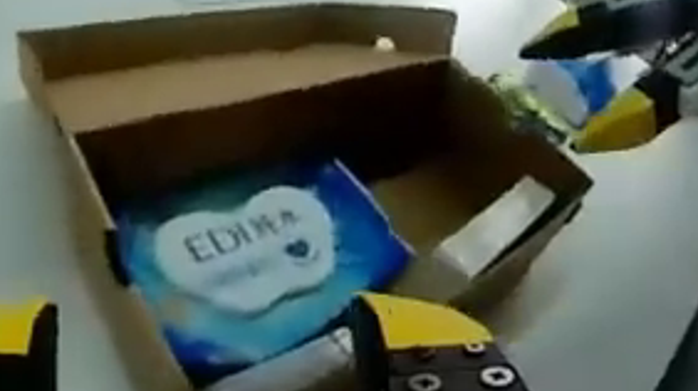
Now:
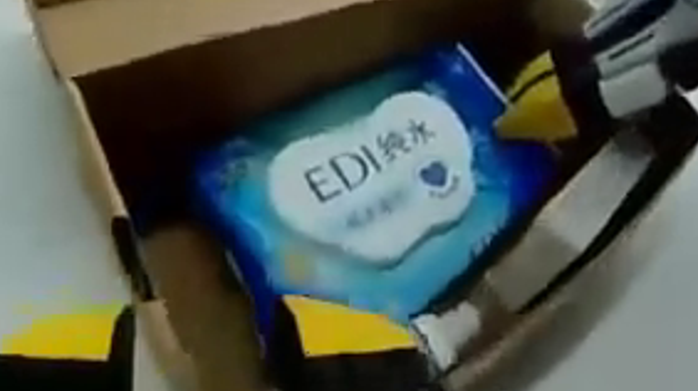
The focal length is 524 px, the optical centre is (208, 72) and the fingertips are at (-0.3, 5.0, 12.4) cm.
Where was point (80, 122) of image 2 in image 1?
[76, 168]
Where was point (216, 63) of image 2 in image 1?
[179, 131]
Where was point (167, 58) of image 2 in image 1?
[143, 124]
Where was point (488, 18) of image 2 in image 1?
[401, 104]
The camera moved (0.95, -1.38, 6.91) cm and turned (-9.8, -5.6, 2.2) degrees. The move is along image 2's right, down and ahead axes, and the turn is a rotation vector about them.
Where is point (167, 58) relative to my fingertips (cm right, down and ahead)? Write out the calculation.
In image 1: (143, 124)
Lens distortion: small
Without the rotation = (143, 124) rotated by (9.8, 5.6, -2.2) degrees = (195, 35)
Parallax in x = 195 − 167 = 28 px
Pixels from centre = 195 − 208 = -13 px
Depth = (focal length × move right − pixels from centre × move ahead) / parallax = (524 × 0.95 − (-13) × 6.91) / 28 = (497.8 − (-89.83)) / 28 = 587.63 / 28 = 21.0 cm
Right of the camera = (x − centre x) × depth / focal length = (167 − 208) × 21.0 / 524 = -1.6 cm
Down from the camera = (y − centre y) × depth / focal length = (58 − 72) × 21.0 / 524 = -0.6 cm
From the fingertips = (right, down, depth) − fingertips = (-1.6, -0.6, 21.0) − (-0.3, 5.0, 12.4) = (-1.3, -5.6, 8.6) cm
Would closing now pinch that exact spot? no
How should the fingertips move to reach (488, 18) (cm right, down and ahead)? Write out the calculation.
In image 1: (401, 104)
Lens distortion: too large to triangulate
Depth ≈ 28.8 cm
Right of the camera ≈ 17.2 cm
Down from the camera ≈ -3.3 cm
From the fingertips = (right, down, depth) − fingertips = (17.2, -3.3, 28.8) − (-0.3, 5.0, 12.4) = (17.5, -8.3, 16.4) cm
Would closing now pinch that exact spot? no
